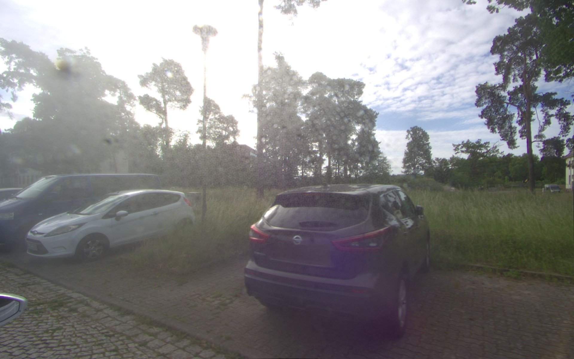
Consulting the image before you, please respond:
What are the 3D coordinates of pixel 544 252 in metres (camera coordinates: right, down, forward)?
(4.82, 1.22, 5.50)

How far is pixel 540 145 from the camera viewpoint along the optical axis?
117 ft

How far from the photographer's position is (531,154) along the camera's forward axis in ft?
113

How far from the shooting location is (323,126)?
48415 mm

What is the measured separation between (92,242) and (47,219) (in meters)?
1.32

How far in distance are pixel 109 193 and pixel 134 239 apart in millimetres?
1556

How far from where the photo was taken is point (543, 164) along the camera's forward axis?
109ft

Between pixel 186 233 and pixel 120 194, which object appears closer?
pixel 186 233

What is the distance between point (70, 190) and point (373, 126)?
44319 millimetres

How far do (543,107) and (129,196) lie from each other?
150ft

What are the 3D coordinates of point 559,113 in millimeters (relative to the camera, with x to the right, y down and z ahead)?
(30769, -7723, 33185)

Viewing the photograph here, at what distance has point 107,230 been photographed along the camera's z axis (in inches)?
263

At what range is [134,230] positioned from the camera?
7.22 metres

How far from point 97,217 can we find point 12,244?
143 inches

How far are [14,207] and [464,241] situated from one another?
34.5 feet

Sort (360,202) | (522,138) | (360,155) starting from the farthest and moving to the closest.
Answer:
1. (360,155)
2. (522,138)
3. (360,202)

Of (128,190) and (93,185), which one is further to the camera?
(93,185)

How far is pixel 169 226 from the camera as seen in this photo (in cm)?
674

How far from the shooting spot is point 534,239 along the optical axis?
5.74 meters

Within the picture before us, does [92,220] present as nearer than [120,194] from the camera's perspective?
Yes

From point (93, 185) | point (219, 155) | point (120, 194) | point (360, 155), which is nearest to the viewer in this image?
point (120, 194)

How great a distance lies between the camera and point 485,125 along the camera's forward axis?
131 feet

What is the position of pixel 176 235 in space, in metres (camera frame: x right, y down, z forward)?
(-2.37, 1.04, 6.30)
